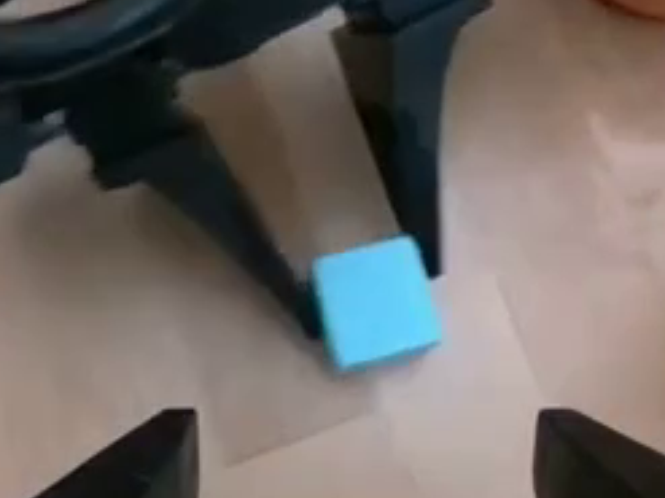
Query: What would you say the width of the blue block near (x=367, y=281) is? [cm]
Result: about 3.0 centimetres
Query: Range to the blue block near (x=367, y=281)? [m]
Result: about 0.235 metres
